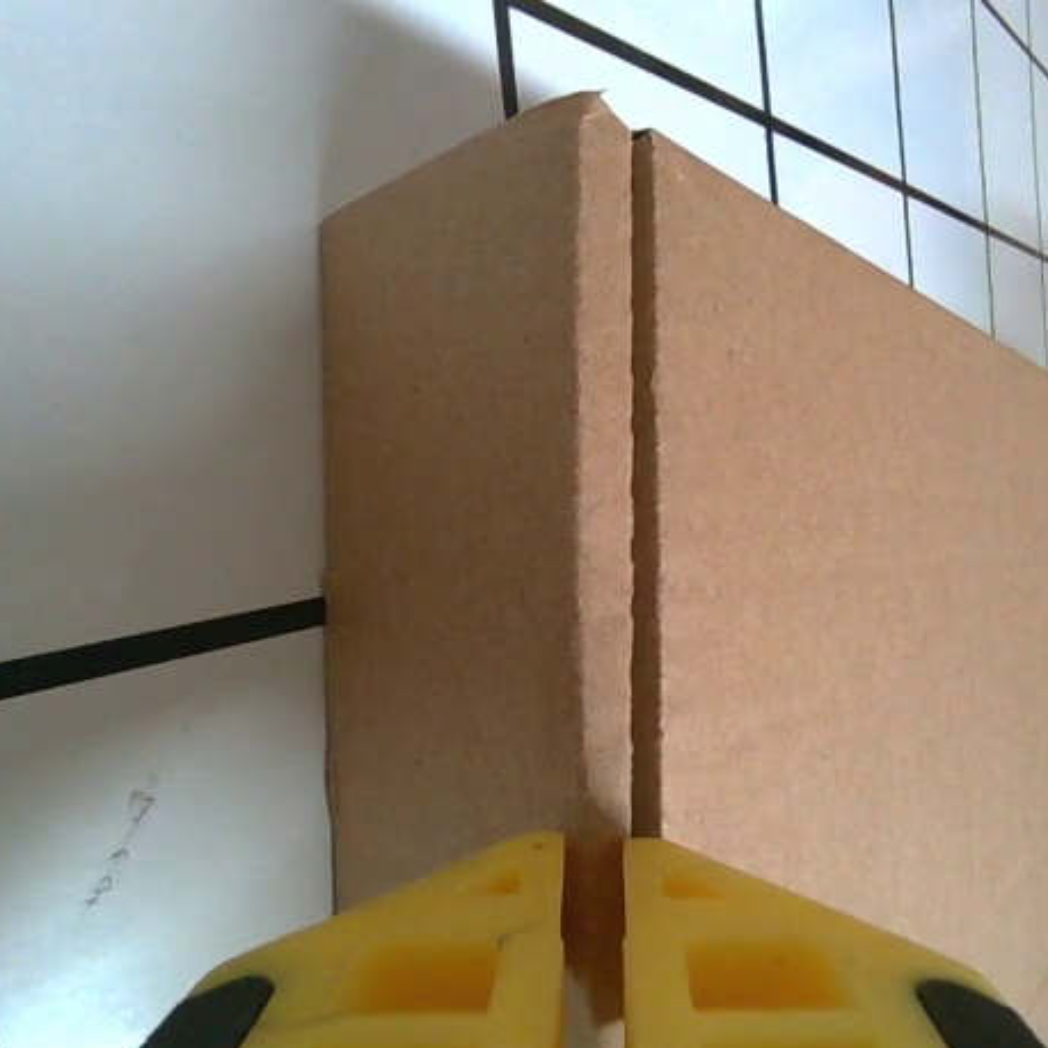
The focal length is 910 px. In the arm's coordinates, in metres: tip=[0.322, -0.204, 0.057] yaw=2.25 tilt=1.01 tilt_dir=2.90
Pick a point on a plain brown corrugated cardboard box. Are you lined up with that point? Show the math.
Plain brown corrugated cardboard box: pixel (719, 548)
Spot straight below the gripper: (387, 838)
Error right in the image ≈ 0.019 m
Error up in the image ≈ 0.036 m
Image right, in the arm's axes = (cos(yaw), sin(yaw)) = (cos(2.25), sin(2.25)) = (-0.628, 0.778)
Image up, in the arm's axes = (-sin(yaw), cos(yaw)) = (-0.778, -0.628)
Move = error right · image right + error up · image up = 0.019 · (-0.628, 0.778) + 0.036 · (-0.778, -0.628) = (-0.040, -0.008) m
New position = tip + move = (0.322, -0.204) + (-0.040, -0.008) = (0.282, -0.212) m
Length of the move = √((-0.040)² + (-0.008)²) = 0.041 m
Lined up (within 0.02 m)? 0.041 ≥ 0.02, so no
